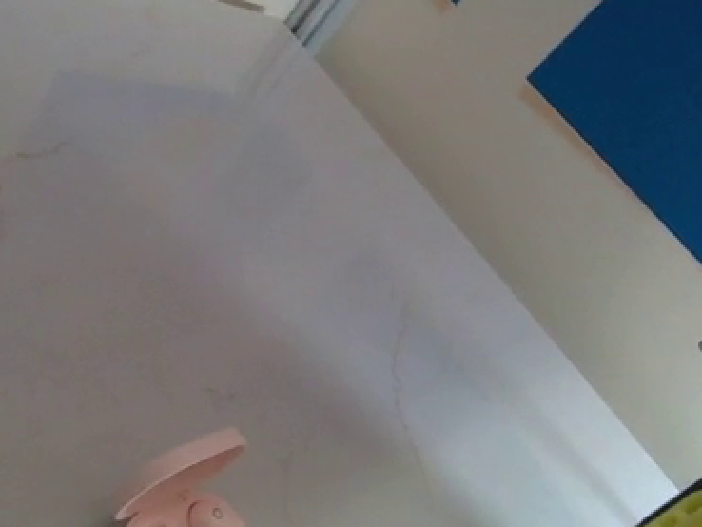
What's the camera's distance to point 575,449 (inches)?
22.8 inches

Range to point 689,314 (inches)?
28.0 inches

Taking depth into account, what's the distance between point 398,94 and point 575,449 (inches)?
17.2 inches

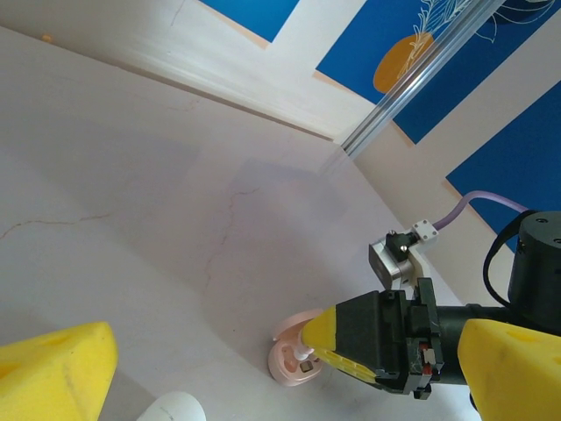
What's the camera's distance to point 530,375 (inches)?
2.7 inches

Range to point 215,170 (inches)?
18.2 inches

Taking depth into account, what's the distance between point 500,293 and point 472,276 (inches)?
2.3 inches

